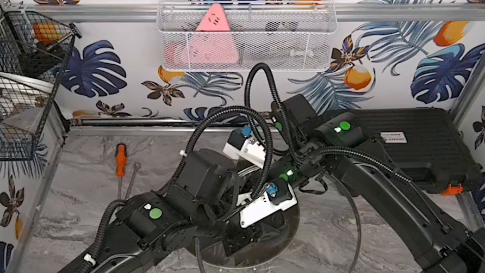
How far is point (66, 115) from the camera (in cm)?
129.8
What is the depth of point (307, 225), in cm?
103.7
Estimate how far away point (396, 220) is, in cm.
53.0
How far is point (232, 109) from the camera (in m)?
0.52
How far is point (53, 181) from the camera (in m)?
1.13
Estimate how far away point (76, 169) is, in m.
1.15
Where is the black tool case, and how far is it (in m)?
(430, 140), 1.121 m
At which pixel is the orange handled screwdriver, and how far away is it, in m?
(121, 158), 1.150 m
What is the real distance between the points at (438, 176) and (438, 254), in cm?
62.9
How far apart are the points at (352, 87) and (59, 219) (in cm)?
86.9
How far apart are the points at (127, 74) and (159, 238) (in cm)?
75.8
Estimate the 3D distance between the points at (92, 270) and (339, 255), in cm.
67.3
